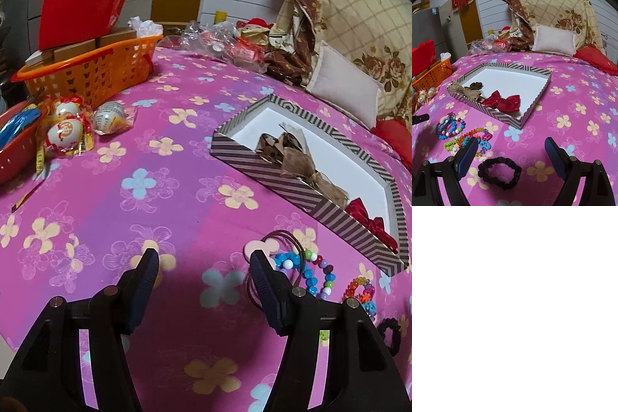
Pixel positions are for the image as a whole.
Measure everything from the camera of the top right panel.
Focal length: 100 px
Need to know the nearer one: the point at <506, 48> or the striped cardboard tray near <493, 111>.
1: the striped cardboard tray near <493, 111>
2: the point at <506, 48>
1: the striped cardboard tray near <493, 111>
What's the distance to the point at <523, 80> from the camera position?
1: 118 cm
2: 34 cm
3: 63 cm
2: 34 cm
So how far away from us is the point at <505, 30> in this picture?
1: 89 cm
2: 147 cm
1: 89 cm
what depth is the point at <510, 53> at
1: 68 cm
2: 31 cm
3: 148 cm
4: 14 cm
1: 68 cm
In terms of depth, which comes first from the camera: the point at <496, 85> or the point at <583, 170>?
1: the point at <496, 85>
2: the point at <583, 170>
2: the point at <583, 170>
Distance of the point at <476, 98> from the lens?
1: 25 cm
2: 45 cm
1: 25 cm
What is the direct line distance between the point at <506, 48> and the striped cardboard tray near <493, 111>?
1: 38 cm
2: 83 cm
2: 83 cm
